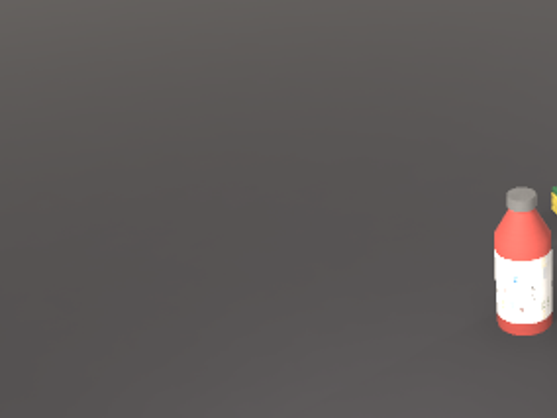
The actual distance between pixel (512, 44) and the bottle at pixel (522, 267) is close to 0.86 m.
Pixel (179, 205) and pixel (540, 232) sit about 0.57 m from each other.
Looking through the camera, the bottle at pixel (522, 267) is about 1.25 m away.
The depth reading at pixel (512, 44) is 2.02 m.
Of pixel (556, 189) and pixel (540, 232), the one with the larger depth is pixel (556, 189).
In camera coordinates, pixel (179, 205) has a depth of 1.65 m.
